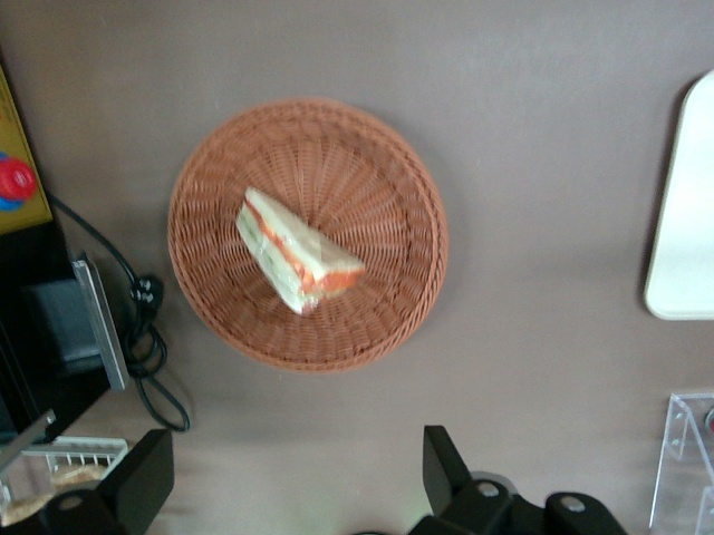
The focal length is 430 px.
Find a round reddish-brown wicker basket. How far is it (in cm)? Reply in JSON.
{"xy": [379, 168], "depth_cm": 44.4}
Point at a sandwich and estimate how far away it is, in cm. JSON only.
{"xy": [297, 251], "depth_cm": 43.2}
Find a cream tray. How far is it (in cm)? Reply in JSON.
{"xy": [687, 223], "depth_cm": 46.6}
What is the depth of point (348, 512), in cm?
60.8
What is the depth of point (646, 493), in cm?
57.0
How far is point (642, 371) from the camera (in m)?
0.52
